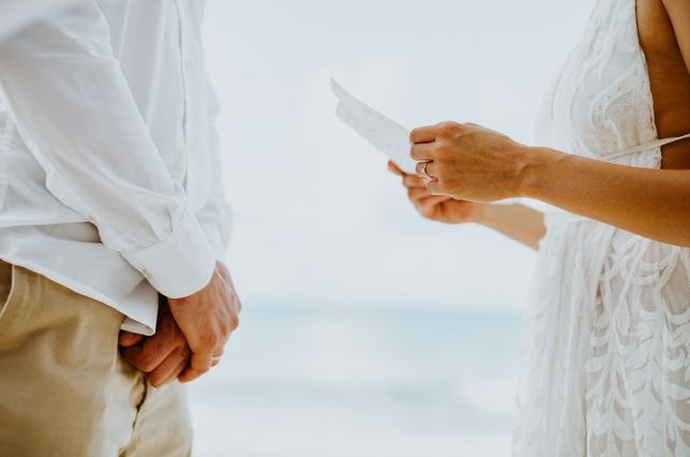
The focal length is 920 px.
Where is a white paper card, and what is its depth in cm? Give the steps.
Pixel: (375, 127)
Edges: (331, 88), (415, 164)
Apparent span = sqrt((415 - 331)^2 + (164 - 88)^2) = 113 px
Physical span ≈ 11.5 cm
Distance = focal length * physical span / apparent span = 920 * 11.5 / 113 = 93.6 cm
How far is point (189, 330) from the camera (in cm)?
83.9
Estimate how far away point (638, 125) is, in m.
0.838
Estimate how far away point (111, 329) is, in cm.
80.1
